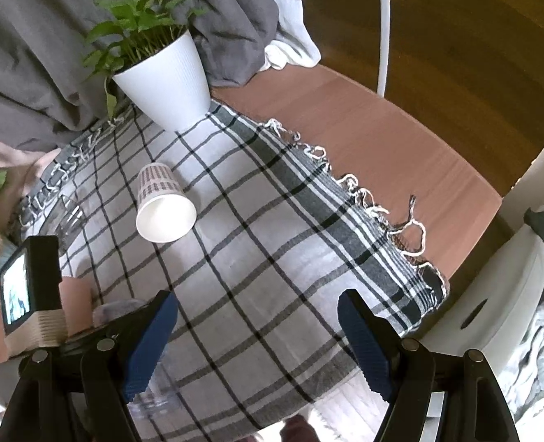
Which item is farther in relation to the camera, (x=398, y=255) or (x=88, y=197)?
(x=88, y=197)

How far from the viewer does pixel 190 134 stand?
0.389 metres

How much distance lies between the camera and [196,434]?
194mm

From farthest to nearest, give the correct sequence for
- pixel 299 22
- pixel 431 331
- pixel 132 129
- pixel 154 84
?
pixel 431 331 → pixel 132 129 → pixel 299 22 → pixel 154 84

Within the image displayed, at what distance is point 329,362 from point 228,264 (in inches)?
5.93

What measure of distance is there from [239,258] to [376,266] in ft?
0.486

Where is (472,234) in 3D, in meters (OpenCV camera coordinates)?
(0.244, 0.015, 0.236)

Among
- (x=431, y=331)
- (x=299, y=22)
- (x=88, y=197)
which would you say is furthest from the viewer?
(x=431, y=331)

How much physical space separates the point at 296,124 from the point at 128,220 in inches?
11.44

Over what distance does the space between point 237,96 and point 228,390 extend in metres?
0.448

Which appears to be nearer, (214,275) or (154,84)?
(214,275)

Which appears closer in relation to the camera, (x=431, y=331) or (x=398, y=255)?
(x=398, y=255)

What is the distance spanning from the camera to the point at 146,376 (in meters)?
0.067

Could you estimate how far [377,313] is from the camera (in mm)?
222

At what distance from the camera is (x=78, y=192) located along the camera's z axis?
1.322 feet

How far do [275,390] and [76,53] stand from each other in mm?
589

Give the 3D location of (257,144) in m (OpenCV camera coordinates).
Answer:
(-0.020, -0.107, 0.344)

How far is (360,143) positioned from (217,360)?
320mm

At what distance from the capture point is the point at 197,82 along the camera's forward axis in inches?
13.81

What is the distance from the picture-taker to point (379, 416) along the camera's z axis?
0.701 metres

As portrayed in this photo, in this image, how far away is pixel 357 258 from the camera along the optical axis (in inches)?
9.84

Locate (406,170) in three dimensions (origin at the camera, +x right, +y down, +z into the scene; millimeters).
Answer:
(173, -65, 289)

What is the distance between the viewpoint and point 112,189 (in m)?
0.379
